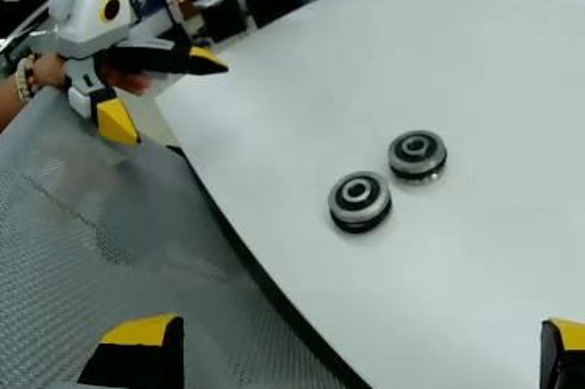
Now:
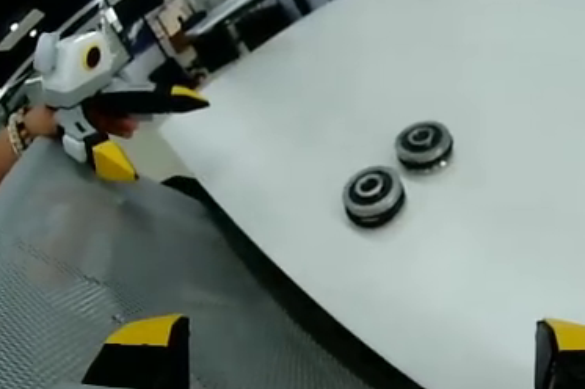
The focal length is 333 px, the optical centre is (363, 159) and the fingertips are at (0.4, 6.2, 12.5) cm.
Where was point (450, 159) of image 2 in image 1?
[443, 171]
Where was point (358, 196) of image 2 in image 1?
[344, 201]
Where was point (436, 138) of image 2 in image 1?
[431, 150]
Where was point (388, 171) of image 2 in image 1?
[376, 178]
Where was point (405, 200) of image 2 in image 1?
[391, 209]
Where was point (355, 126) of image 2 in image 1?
[350, 125]
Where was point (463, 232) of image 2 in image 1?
[449, 245]
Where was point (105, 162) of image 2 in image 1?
[108, 121]
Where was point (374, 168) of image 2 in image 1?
[362, 173]
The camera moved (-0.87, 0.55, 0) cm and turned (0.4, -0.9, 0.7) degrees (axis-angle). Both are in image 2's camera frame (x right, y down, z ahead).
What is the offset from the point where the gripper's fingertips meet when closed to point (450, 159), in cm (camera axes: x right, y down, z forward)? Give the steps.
In image 1: (443, 171)
Lens distortion: too large to triangulate
Depth ≈ 24.3 cm
Right of the camera ≈ 6.6 cm
Down from the camera ≈ 0.0 cm
From the fingertips = (right, down, depth) - fingertips = (6.6, 0.0, 24.3) - (0.4, 6.2, 12.5) = (6.2, -6.2, 11.8) cm
Between the fingers? no
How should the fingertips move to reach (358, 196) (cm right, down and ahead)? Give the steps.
In image 1: (344, 201)
Lens distortion: small
Without the rotation = (344, 201) rotated by (-0.4, 0.9, -0.7) degrees = (350, 204)
Shift in x = 350 - 358 = -8 px, too small to triangulate
Depth ≈ 22.0 cm
Right of the camera = (x - centre x) × depth / focal length = (358 - 363) × 22.0 / 333 = -0.3 cm
Down from the camera = (y - centre y) × depth / focal length = (196 - 159) × 22.0 / 333 = 2.4 cm
From the fingertips = (right, down, depth) - fingertips = (-0.3, 2.4, 22.0) - (0.4, 6.2, 12.5) = (-0.7, -3.8, 9.5) cm
Between the fingers? no
